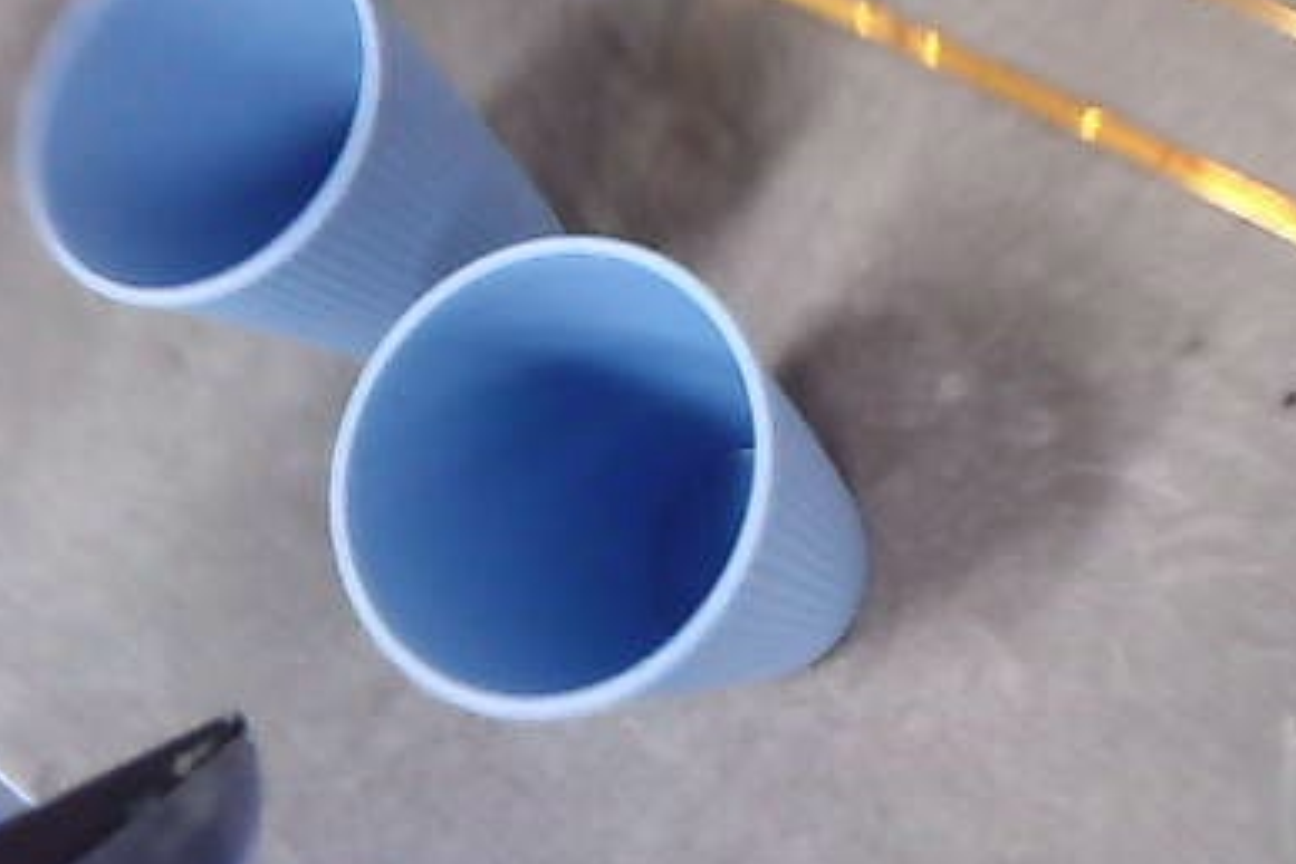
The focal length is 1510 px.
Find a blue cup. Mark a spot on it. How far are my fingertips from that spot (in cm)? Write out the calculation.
Where the fingertips would meet: at (818, 833), depth ≈ 12.3 cm
Blue cup: at (249, 149), depth ≈ 35.7 cm
Forward = object depth - fingertip depth = 35.7 - 12.3 = 23.4 cm
Right of the fingertips ≈ -13.2 cm
Down from the fingertips ≈ -10.6 cm
Straight-line distance = √(forward² + right² + down²) = √(23.4² + (-13.2)² + (-10.6)²) = 28.9 cm
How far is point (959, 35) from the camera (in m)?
0.37
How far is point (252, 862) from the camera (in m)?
0.38
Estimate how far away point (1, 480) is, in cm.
42.9
